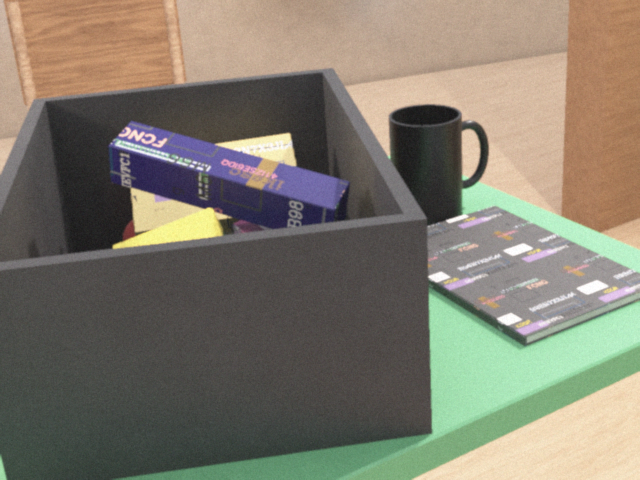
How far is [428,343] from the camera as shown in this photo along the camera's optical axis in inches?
26.84

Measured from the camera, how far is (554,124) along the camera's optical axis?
12.513 ft

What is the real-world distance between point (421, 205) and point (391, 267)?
38.4 centimetres

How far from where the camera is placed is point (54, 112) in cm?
97.0

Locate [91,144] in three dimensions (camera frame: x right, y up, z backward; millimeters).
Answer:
(-229, 96, -988)

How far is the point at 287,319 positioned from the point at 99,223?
1.396ft

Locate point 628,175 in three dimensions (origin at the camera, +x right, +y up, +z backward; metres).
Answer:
(0.902, 0.189, -2.879)

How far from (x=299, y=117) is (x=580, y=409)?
1.335 metres

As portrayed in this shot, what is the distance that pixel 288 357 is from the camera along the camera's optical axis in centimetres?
67.0

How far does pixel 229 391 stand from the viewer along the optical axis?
2.214 feet

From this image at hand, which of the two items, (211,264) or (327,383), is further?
(327,383)

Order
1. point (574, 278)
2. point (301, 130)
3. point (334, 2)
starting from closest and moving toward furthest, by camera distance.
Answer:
point (574, 278), point (301, 130), point (334, 2)

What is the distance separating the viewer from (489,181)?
3325 millimetres

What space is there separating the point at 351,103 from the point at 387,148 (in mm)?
2825

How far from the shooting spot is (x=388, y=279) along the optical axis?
657 mm

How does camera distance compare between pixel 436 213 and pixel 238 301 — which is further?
pixel 436 213

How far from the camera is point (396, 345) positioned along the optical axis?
0.679 m
